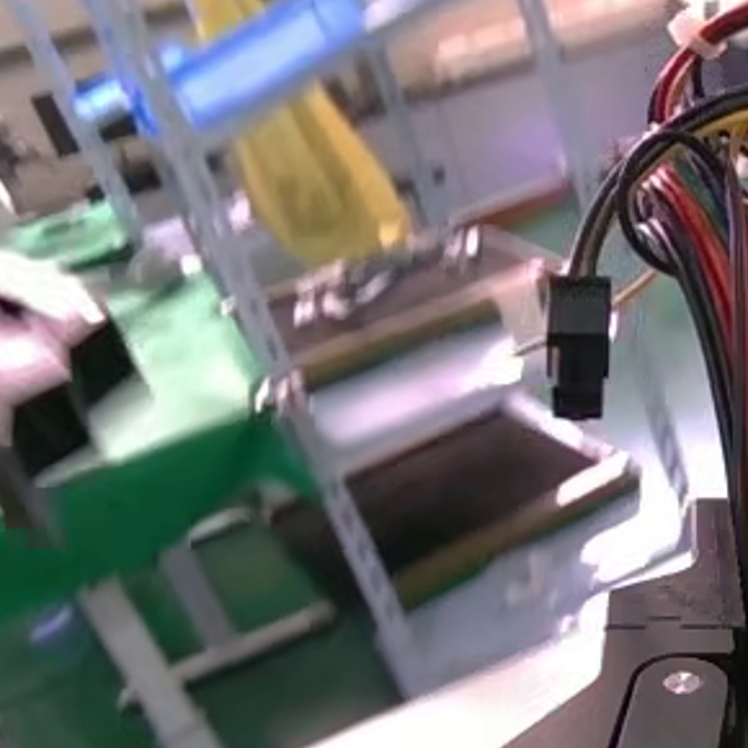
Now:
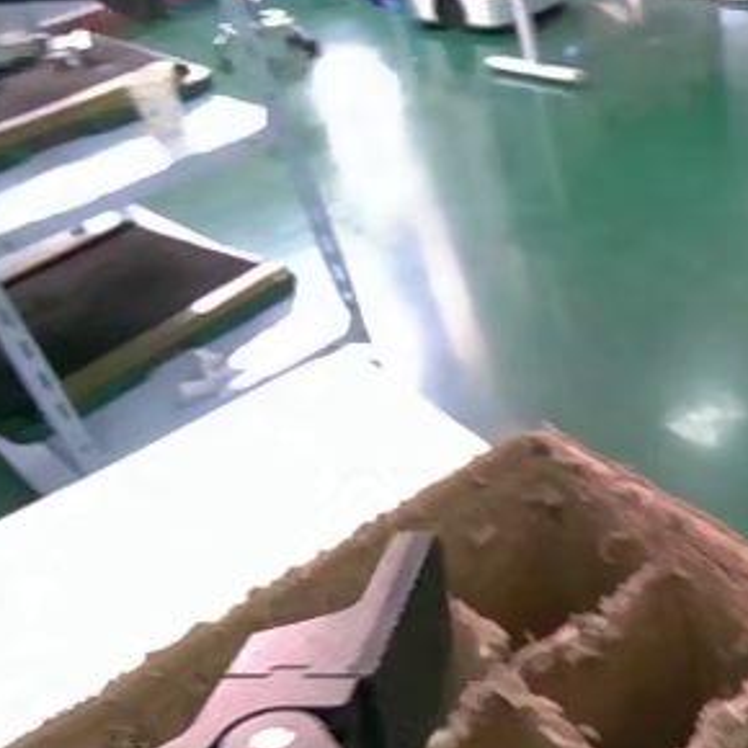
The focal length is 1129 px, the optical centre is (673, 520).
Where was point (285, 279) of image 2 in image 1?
[626, 482]
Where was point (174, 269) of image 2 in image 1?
[528, 460]
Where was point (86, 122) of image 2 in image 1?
[453, 326]
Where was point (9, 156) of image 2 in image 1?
[381, 356]
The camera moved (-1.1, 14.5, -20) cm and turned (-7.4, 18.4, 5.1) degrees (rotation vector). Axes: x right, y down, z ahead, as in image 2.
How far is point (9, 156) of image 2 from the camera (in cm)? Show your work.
In image 1: (381, 356)
Lens distortion: too large to triangulate
Depth by eye ≈ 166.2 cm
